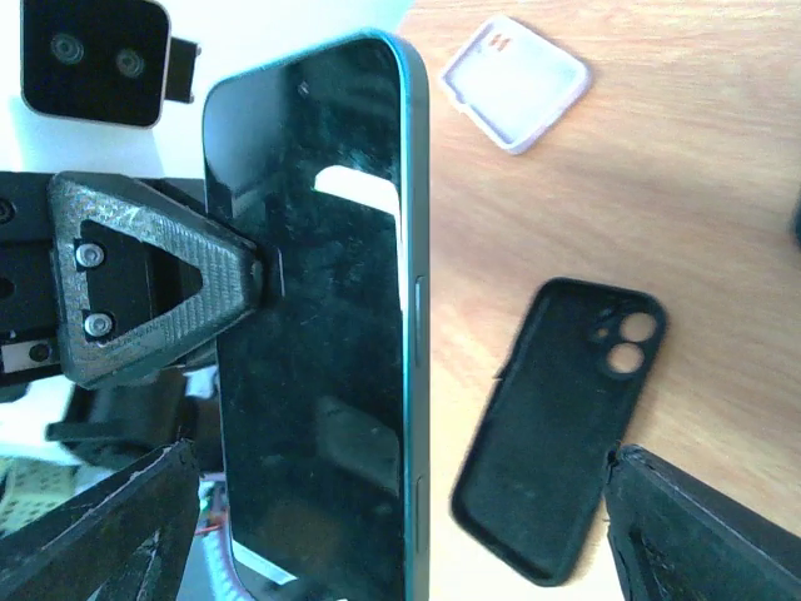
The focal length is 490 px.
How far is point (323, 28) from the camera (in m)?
0.61
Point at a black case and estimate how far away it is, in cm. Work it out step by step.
Pixel: (552, 438)
Opposite edges: (502, 559), (607, 285)
Size in the image = sqrt((607 - 502)^2 + (559 - 285)^2) = 293 px
True size ≈ 15.5 cm
Distance = focal length * true size / size in the image = 490 * 15.5 / 293 = 25.9 cm
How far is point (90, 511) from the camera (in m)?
0.07
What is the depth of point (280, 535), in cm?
12.9
